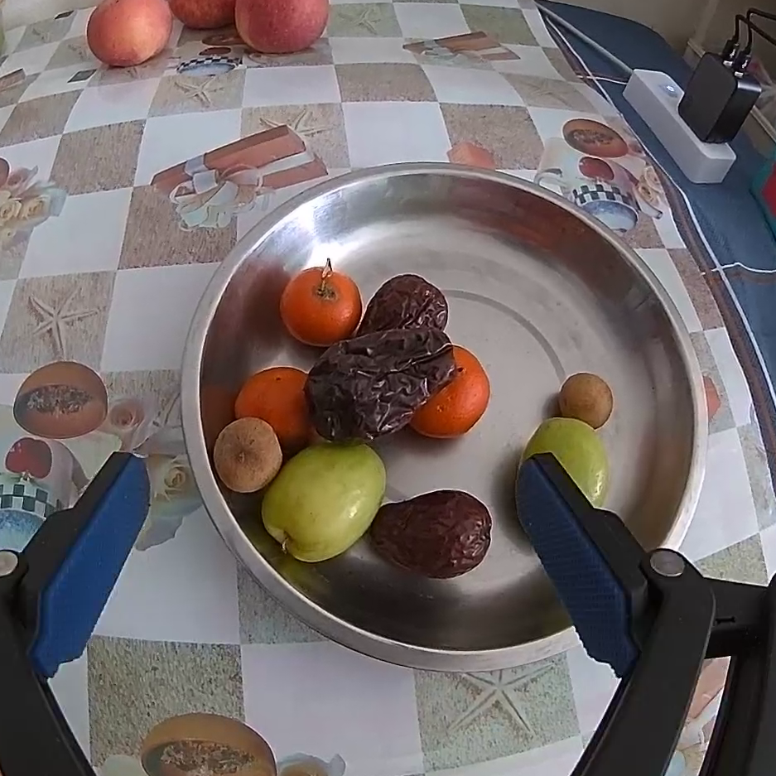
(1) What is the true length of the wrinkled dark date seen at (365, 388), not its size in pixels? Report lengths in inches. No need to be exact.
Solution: That's around 2 inches.
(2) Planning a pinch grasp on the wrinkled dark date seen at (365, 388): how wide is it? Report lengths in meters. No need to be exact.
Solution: 0.03 meters wide.
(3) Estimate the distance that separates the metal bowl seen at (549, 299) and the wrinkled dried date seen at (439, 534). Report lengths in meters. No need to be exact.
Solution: Estimated: 0.14 meters.
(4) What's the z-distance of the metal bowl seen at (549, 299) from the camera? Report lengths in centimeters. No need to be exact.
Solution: The camera is 24 centimeters from the metal bowl seen at (549, 299).
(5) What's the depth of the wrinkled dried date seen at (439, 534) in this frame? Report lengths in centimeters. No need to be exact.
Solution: I'd estimate 16 centimeters.
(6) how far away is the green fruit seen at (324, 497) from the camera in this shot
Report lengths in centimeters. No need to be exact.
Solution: It's about 16 centimeters away.
